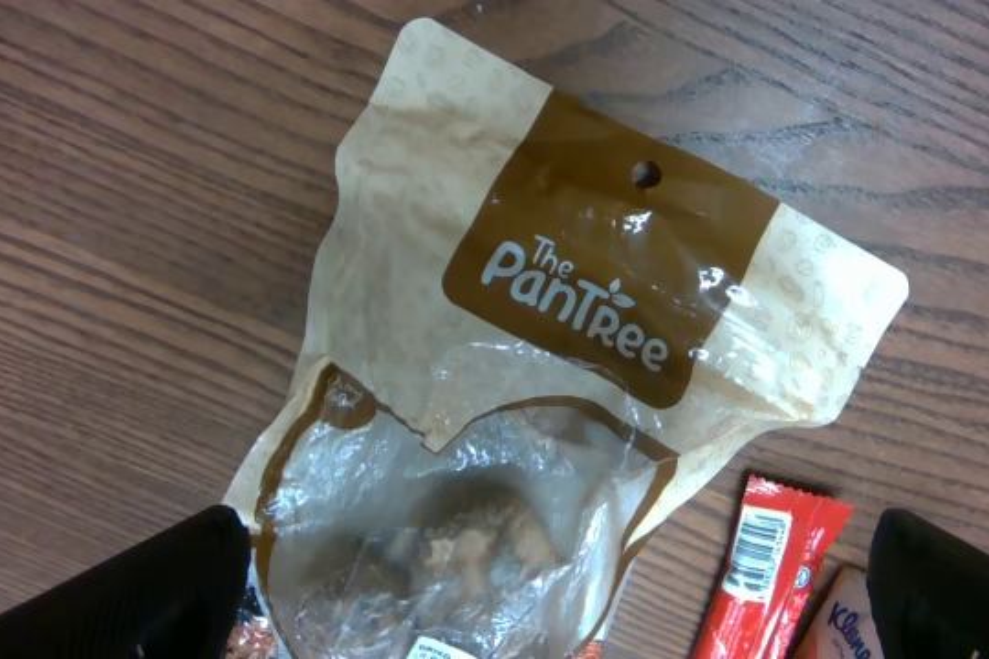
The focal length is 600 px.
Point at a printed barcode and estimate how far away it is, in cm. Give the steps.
Location: (762, 529)
Endpoints: (732, 547), (780, 559)
Span in the image = √((780 - 732)² + (559 - 547)²) = 49 px
Physical span ≈ 1.5 cm
Depth = focal length · physical span / span in the image = 600 · 1.5 / 49 = 18.4 cm
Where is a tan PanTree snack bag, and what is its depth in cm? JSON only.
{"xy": [588, 313], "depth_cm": 15.4}
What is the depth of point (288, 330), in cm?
18.8
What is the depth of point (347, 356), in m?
0.175
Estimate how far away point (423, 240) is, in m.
0.156
